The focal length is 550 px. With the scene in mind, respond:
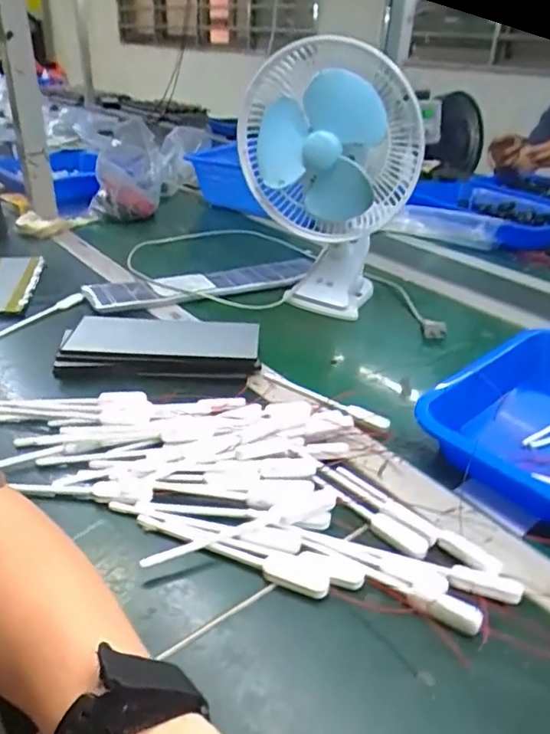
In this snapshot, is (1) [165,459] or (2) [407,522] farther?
(1) [165,459]

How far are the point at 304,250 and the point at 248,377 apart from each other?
39.6 cm

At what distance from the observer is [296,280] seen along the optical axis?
2.590 ft

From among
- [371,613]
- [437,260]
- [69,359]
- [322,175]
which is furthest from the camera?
[437,260]

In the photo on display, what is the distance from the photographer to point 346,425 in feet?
1.614

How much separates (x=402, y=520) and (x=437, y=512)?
0.038m

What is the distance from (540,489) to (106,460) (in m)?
0.335

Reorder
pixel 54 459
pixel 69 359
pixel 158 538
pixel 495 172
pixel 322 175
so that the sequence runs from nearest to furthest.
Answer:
pixel 158 538
pixel 54 459
pixel 69 359
pixel 322 175
pixel 495 172

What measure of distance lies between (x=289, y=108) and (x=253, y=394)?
1.104 ft

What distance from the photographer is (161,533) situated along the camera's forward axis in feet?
1.301

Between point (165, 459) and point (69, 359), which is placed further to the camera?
point (69, 359)

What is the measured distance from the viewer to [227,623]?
348mm

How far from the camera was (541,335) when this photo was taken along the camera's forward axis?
0.607 metres

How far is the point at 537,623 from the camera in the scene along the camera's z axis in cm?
35.0

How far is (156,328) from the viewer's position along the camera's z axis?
61.1 cm

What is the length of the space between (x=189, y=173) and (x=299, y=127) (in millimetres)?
613

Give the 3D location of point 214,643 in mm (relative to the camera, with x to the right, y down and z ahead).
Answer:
(-37, 169, 338)

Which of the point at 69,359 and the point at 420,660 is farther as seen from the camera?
the point at 69,359

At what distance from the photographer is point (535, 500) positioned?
1.372ft

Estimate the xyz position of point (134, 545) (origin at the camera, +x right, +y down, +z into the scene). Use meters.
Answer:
(-0.101, 0.129, 0.398)

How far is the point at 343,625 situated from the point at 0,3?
952mm

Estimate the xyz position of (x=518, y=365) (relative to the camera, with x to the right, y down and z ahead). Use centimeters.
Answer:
(25.8, -0.1, 58.6)

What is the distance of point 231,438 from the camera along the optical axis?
45.8 cm
